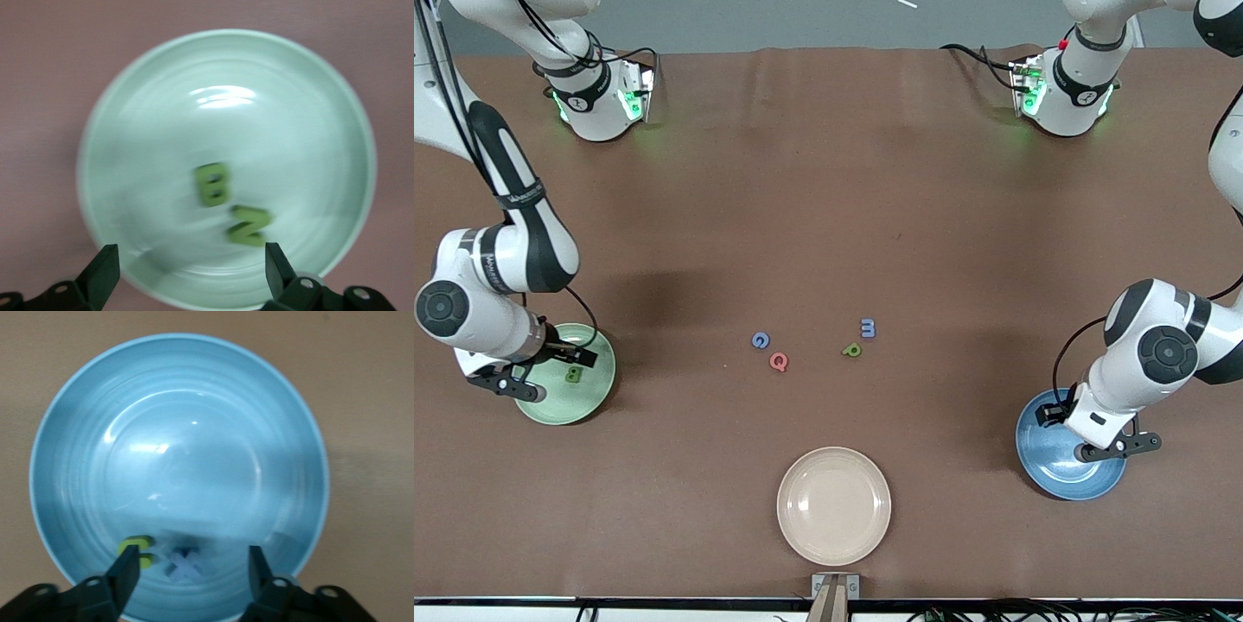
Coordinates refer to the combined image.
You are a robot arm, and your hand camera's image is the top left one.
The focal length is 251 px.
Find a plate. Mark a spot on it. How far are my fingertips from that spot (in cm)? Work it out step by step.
Where the fingertips would meet: at (192, 247), depth ≈ 16.4 cm
Plate: at (226, 110), depth ≈ 17.6 cm
Ahead = object depth − fingertip depth = 17.6 − 16.4 = 1.2 cm
Right of the fingertips ≈ 2.3 cm
Down from the fingertips ≈ -9.2 cm
Straight-line distance = √(ahead² + right² + down²) = √(1.2² + 2.3² + (-9.2)²) = 9.6 cm
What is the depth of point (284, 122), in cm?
17.8
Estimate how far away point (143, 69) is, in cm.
15.3
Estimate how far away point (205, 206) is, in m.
0.188
